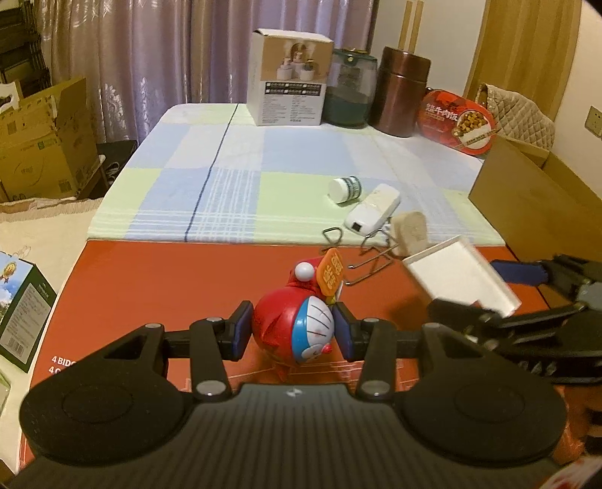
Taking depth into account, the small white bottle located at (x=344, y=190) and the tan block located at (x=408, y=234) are 99 mm apart.
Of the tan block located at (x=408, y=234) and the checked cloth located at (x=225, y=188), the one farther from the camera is the checked cloth.
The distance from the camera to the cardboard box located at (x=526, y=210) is 296 mm.
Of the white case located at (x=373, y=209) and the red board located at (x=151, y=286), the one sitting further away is the white case.
